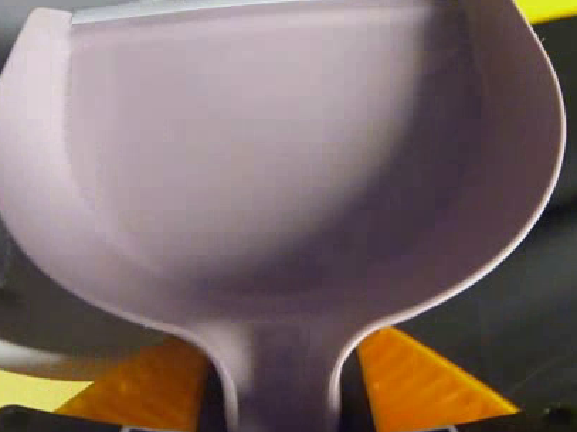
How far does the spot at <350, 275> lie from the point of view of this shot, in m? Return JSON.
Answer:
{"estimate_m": 0.161}
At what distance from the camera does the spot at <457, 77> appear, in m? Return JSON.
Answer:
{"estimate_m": 0.163}
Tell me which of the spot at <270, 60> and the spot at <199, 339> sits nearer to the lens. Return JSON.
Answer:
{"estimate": "spot at <199, 339>"}
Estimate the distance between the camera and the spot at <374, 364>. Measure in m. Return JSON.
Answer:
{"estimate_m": 0.115}
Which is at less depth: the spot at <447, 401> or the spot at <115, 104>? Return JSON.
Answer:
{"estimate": "spot at <447, 401>"}
